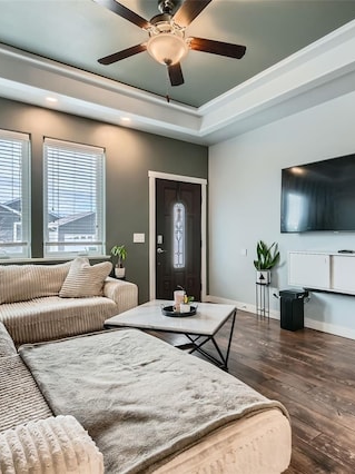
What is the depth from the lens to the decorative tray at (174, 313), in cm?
277.9
